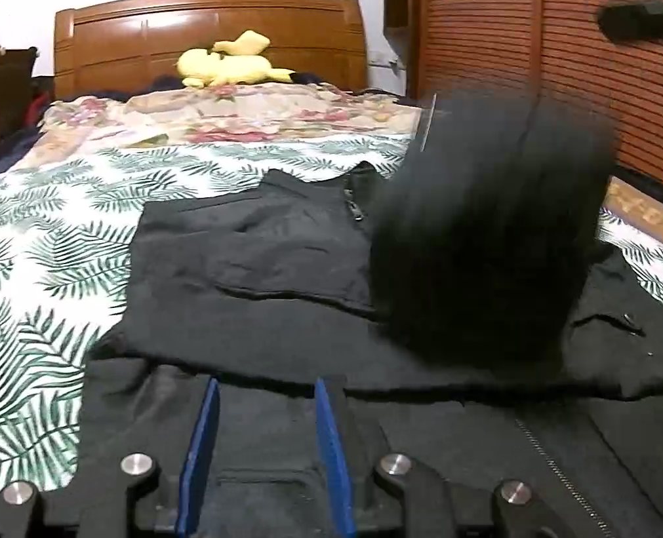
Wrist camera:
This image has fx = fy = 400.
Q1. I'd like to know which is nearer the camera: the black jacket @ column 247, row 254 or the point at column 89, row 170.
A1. Looks like the black jacket @ column 247, row 254.

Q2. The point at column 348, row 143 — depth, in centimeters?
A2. Estimated at 86.0 centimeters.

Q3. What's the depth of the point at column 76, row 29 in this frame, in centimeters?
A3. About 128.8 centimeters from the camera.

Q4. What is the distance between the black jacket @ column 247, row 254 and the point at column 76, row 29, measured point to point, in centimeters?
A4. Around 175.0 centimeters, point to point.

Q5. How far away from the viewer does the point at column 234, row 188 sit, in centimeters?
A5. Around 57.7 centimeters.

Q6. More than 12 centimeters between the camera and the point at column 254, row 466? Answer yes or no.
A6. Yes.

